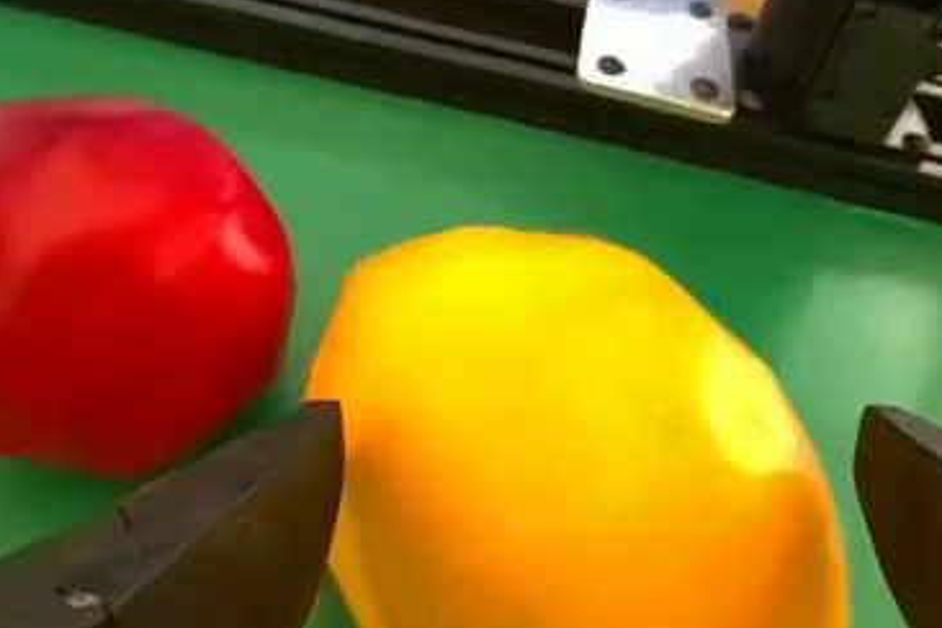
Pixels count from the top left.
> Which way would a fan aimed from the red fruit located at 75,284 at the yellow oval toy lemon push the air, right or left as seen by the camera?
right
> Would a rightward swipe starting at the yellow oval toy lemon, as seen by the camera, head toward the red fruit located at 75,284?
no
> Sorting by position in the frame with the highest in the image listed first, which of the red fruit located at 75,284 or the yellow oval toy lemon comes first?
the red fruit
